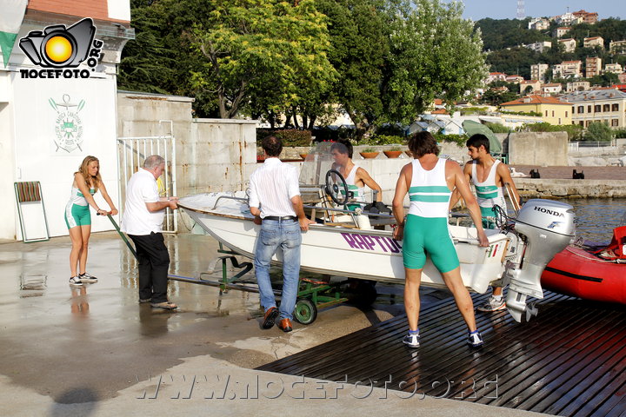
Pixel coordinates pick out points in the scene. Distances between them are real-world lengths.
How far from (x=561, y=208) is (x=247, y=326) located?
10.9ft

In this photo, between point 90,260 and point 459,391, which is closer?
point 459,391

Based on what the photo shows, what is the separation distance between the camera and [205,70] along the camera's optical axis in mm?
37594

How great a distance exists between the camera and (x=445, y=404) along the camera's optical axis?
464cm

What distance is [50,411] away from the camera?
449cm

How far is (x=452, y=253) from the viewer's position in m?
5.96

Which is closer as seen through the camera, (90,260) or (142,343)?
(142,343)

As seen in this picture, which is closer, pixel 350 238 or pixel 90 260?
pixel 350 238

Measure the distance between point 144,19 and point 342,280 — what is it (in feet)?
94.6

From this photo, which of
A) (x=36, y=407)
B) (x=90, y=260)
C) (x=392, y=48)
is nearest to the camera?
(x=36, y=407)

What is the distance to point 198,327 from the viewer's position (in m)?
6.81

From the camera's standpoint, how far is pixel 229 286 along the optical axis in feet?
26.2

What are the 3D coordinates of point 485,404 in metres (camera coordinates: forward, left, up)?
(4.67, -1.21, -1.37)

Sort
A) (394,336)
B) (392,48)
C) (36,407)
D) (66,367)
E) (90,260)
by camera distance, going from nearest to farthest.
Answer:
(36,407) → (66,367) → (394,336) → (90,260) → (392,48)

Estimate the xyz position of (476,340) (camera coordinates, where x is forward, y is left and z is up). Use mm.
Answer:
(6055, -1476, -1200)

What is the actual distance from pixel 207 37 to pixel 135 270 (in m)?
26.1

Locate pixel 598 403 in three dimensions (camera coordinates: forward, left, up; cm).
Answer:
(475, -203, -139)

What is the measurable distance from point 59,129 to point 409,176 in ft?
28.5

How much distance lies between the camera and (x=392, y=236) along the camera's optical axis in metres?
6.46

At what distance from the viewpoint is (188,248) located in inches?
462

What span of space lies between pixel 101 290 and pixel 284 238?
3170mm

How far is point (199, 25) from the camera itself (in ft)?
121

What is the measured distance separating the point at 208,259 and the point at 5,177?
4501mm
